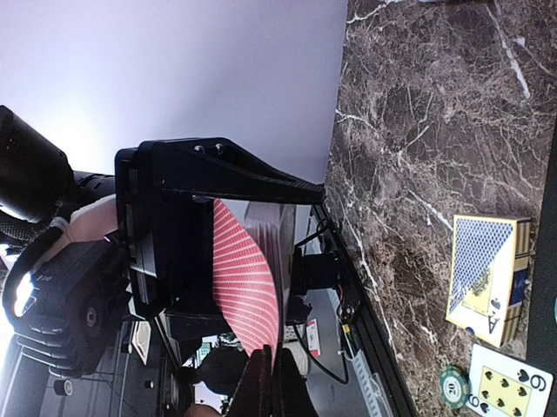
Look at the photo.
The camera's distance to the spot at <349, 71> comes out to seventeen inches.
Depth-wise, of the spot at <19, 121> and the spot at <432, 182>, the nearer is the spot at <19, 121>.
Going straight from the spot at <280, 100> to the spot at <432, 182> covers fourteen inches.
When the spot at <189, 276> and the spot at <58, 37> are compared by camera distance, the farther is the spot at <58, 37>.
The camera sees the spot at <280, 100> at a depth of twenty-one inches.
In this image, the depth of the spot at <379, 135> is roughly fourteen inches.
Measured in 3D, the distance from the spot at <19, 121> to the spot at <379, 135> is fifteen inches.
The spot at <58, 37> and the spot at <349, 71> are twenty-one inches apart.
